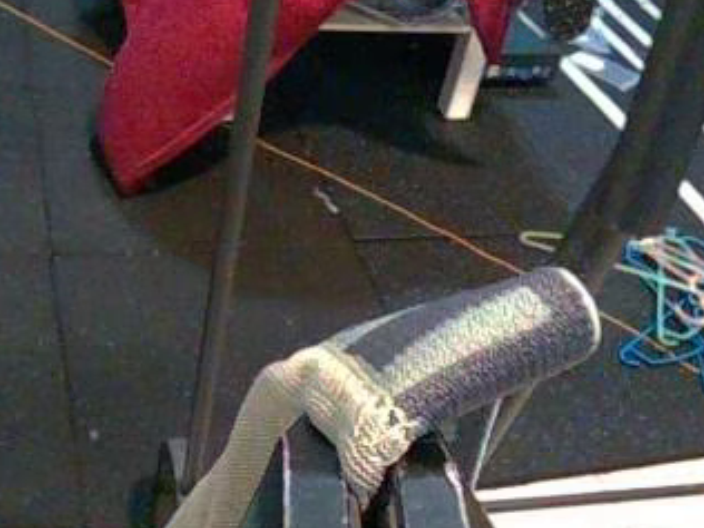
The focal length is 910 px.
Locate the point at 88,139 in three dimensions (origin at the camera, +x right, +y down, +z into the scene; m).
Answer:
(-0.420, -0.197, 1.403)

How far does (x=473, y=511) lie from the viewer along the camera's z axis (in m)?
0.083

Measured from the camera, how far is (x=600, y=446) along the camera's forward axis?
3.760 feet

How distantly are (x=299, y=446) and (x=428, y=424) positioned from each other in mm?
13

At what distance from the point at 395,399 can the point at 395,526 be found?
0.045 feet

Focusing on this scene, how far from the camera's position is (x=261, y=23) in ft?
1.864

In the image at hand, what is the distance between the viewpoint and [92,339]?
3.611 ft

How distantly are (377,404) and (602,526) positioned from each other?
1063mm

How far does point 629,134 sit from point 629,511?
0.937 meters

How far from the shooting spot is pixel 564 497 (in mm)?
1068

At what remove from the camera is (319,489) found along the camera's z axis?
0.081 m

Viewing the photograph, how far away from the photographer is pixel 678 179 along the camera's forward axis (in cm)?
26.3

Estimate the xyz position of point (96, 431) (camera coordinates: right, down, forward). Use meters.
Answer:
(-0.293, 0.192, 1.000)

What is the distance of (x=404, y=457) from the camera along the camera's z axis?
0.087 meters

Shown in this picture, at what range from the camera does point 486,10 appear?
1.305 metres

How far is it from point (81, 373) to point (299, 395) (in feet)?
3.349

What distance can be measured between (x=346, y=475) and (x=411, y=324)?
0.020 meters

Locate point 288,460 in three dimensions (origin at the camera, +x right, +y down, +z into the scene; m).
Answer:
(-0.006, 0.019, 0.085)
